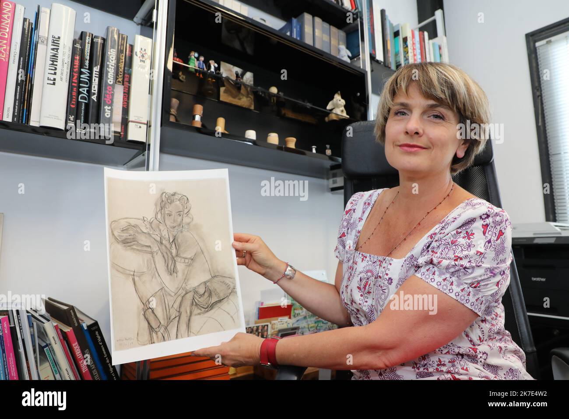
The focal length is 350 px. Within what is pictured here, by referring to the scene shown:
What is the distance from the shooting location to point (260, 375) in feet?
4.57

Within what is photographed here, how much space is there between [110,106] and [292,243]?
103 centimetres

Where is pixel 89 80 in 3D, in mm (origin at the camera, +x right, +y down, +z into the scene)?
(-604, -399, 1079)

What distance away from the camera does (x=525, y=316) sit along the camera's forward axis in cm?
95

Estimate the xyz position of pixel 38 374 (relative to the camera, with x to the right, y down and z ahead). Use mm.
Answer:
(-609, 407, 865)

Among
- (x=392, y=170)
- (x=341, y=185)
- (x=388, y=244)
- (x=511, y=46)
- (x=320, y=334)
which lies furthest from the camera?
(x=511, y=46)

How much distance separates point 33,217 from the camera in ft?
3.89

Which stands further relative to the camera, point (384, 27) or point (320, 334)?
point (384, 27)

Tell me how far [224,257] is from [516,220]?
6.73ft

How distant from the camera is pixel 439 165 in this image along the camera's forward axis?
0.91 m

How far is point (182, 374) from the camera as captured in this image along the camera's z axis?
110 cm

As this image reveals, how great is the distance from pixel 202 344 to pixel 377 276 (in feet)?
1.53

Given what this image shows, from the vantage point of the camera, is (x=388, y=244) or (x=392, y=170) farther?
(x=392, y=170)

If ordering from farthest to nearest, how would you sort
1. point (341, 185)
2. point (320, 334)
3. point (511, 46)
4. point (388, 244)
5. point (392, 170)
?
1. point (511, 46)
2. point (341, 185)
3. point (392, 170)
4. point (388, 244)
5. point (320, 334)

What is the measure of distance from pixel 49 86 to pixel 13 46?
0.44 feet

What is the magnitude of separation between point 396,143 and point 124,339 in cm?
81

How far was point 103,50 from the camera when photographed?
111cm

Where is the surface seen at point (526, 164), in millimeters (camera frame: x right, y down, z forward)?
(1508, -279, 2172)

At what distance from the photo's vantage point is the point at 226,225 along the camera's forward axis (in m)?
0.95

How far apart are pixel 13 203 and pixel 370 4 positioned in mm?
1914

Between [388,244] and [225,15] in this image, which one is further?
[225,15]

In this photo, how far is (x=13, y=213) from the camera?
1.16m

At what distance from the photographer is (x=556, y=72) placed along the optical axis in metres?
2.10
